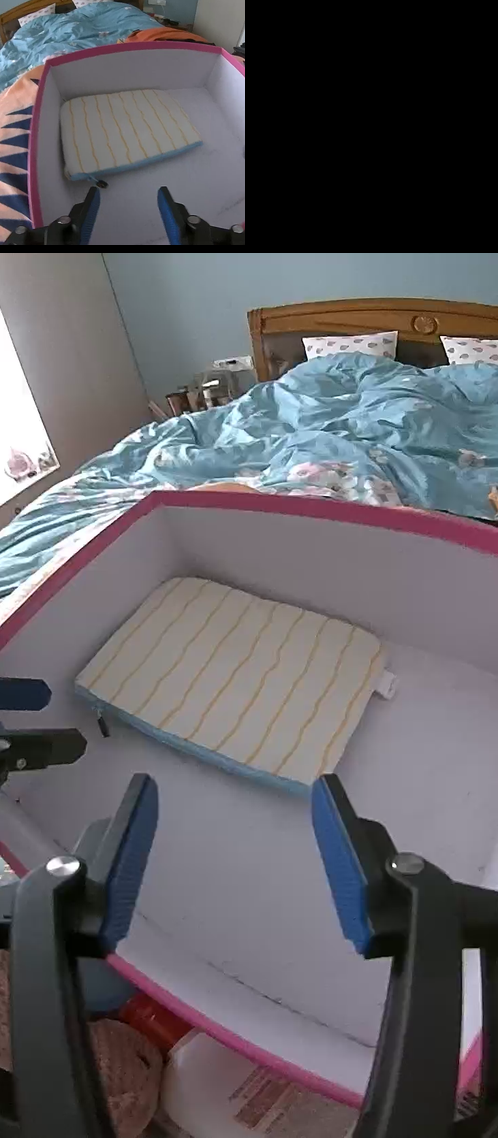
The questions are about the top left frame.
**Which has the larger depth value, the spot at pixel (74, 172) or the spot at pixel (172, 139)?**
spot at pixel (172, 139)

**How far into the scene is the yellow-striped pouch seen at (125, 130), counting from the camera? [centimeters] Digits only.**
19.9

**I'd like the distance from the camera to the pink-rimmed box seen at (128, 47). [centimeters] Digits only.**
19.3

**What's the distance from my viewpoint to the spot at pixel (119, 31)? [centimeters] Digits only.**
80.2

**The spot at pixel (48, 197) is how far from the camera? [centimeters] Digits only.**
10.5

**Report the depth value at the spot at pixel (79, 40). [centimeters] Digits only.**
72.8

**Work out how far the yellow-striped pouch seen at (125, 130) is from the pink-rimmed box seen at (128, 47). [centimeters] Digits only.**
11.2

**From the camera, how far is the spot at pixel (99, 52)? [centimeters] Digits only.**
18.5

